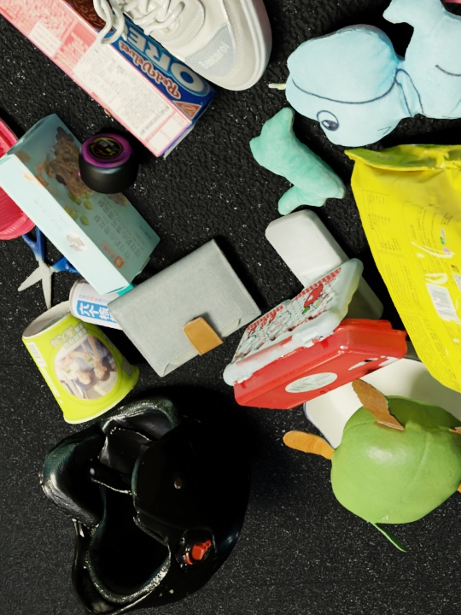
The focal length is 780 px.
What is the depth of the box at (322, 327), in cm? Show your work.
Edge pixels: (238, 404), (378, 317)
True size ≈ 15.6 cm
Size in pixels = √((378 − 238)² + (404 − 317)²) = 165 px
Distance = focal length × true size / size in pixels = 780 × 15.6 / 165 = 73.7 cm
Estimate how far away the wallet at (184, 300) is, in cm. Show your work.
Edge pixels: (131, 342), (237, 275)
True size ≈ 12.9 cm
Size in pixels = √((237 − 131)² + (342 − 275)²) = 125 px
Distance = focal length × true size / size in pixels = 780 × 12.9 / 125 = 80.5 cm
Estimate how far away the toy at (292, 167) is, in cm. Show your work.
Edge pixels: (264, 122), (322, 206)
True size ≈ 8.6 cm
Size in pixels = √((322 − 264)² + (206 − 122)²) = 102 px
Distance = focal length × true size / size in pixels = 780 × 8.6 / 102 = 65.8 cm
